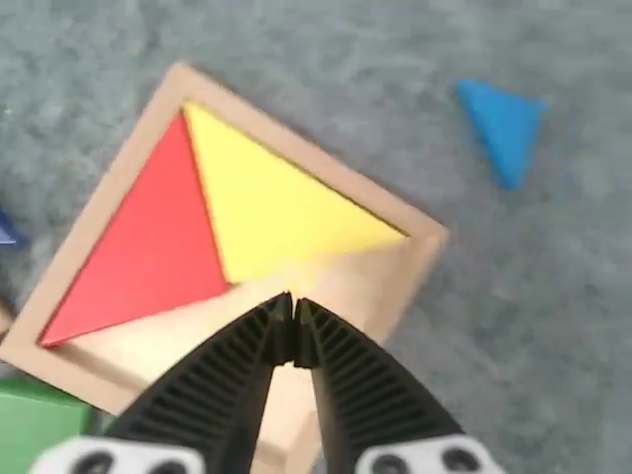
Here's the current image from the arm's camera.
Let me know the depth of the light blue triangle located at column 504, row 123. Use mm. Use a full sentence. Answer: In camera coordinates, the light blue triangle located at column 504, row 123 has a depth of 176mm.
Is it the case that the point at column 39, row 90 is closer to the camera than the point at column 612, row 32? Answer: Yes
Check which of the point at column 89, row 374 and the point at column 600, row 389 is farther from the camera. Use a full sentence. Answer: Out of the point at column 89, row 374 and the point at column 600, row 389, the one further from the camera is the point at column 600, row 389.
